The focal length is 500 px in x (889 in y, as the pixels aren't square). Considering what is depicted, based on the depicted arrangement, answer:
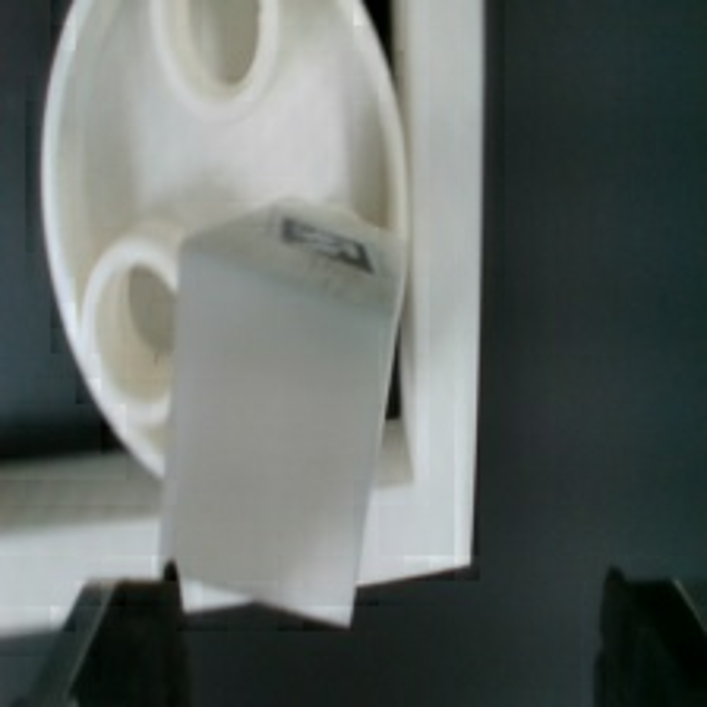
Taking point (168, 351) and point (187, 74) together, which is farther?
point (168, 351)

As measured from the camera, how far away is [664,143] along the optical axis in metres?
0.183

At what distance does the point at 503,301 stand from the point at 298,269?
11.9 cm

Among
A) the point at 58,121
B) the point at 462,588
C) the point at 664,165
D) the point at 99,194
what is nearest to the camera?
the point at 58,121

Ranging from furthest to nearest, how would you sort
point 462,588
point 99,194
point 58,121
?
point 462,588, point 99,194, point 58,121

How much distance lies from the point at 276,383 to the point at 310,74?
8.9 cm

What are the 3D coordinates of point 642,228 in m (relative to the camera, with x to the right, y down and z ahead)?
(0.107, -0.025, 0.188)

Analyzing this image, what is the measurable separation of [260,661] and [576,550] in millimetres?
135

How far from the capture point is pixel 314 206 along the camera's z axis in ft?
0.520

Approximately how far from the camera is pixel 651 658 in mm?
72

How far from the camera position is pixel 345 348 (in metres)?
0.085

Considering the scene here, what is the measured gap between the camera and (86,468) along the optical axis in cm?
18.0

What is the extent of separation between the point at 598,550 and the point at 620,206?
0.273 ft

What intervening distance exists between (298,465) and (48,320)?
0.423 feet

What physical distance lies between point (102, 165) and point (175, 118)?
2.4 centimetres

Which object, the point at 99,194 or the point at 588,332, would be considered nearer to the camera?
the point at 99,194

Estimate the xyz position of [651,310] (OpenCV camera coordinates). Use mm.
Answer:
(114, -8, 195)

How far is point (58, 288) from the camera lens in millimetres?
142

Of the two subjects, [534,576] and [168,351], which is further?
[534,576]

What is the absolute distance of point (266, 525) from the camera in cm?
8.9

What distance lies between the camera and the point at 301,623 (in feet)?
0.673

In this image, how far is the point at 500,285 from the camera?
187mm

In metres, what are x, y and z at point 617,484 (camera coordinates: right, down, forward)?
(0.107, 0.032, 0.208)
